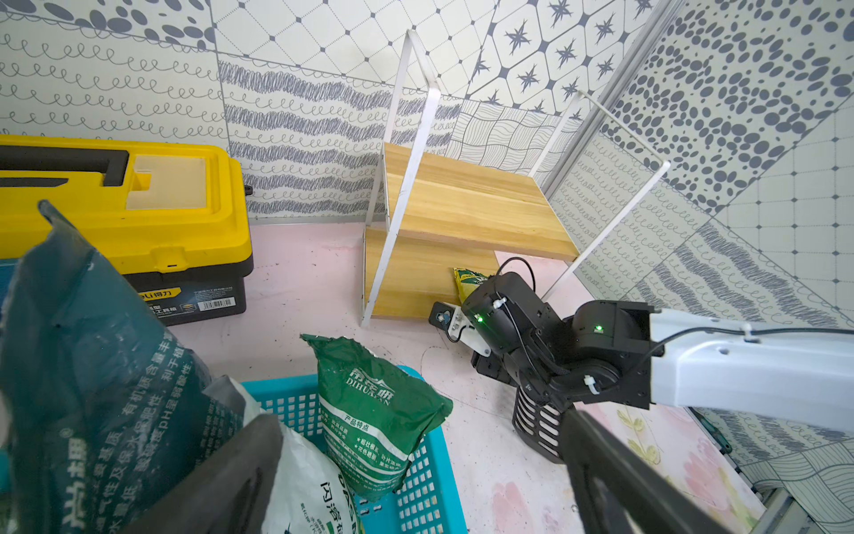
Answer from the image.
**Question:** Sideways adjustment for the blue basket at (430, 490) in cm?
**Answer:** right: 0.9 cm

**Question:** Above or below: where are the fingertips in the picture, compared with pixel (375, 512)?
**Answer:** above

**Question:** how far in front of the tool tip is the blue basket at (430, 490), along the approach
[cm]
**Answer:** approximately 11.2 cm

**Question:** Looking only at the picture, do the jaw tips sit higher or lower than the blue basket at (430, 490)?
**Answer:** higher

